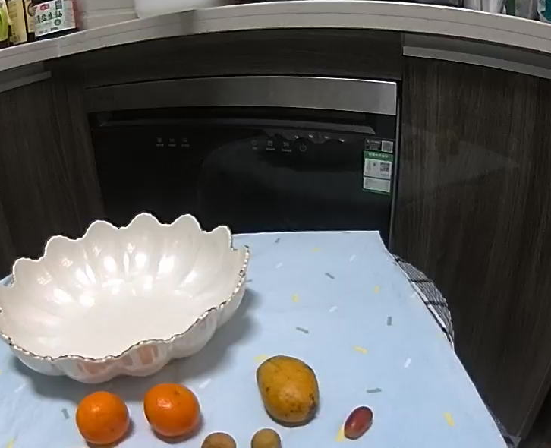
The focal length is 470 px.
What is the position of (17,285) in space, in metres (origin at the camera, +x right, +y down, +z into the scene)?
(-0.295, 0.058, 0.475)

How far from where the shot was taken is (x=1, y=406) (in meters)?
0.37

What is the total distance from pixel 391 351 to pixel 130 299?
30.5 centimetres

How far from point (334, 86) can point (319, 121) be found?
0.06 m

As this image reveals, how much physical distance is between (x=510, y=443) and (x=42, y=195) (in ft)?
3.44

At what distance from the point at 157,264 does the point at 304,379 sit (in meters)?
0.28

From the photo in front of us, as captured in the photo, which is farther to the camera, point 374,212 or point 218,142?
point 218,142

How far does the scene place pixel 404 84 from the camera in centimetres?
62.8

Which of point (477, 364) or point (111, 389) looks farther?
point (477, 364)

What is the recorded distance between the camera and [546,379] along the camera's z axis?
693mm

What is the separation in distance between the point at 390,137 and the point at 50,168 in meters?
0.63

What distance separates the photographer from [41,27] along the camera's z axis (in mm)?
843

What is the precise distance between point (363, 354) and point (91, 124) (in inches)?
27.80

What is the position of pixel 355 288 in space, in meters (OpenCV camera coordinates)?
(0.095, 0.074, 0.543)

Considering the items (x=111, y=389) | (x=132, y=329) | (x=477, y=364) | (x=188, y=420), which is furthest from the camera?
(x=477, y=364)

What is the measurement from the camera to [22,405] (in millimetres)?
370

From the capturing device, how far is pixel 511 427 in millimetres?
758

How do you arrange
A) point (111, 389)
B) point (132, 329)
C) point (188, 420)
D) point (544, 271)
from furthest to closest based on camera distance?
point (544, 271), point (132, 329), point (111, 389), point (188, 420)

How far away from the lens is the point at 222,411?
1.219ft

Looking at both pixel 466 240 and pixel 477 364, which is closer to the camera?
pixel 466 240

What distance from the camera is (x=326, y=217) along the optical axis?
30.04 inches

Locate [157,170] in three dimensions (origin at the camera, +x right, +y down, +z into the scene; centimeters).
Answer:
(-21.7, -10.5, 85.4)

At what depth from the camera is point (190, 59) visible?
0.74 meters
